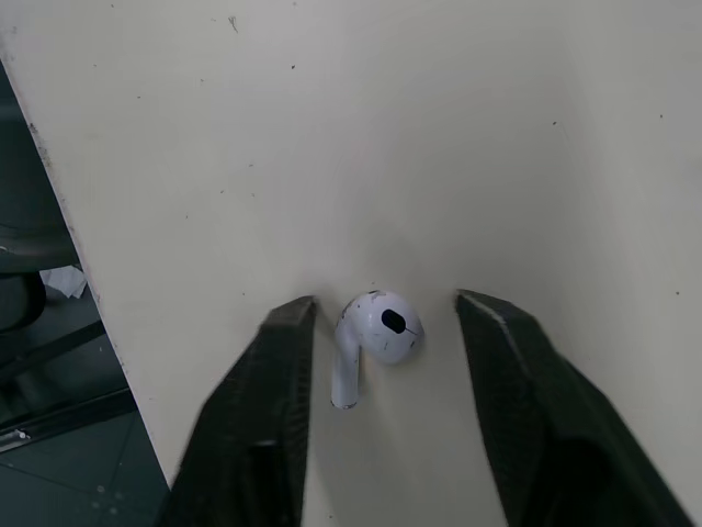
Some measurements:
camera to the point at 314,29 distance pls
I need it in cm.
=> 9.3 cm
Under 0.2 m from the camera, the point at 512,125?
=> Yes
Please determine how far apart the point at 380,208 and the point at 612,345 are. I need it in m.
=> 0.067 m
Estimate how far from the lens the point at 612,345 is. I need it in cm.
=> 10.5 cm
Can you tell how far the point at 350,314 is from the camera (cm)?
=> 10.0 cm
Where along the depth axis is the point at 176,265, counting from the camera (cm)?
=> 10.2 cm
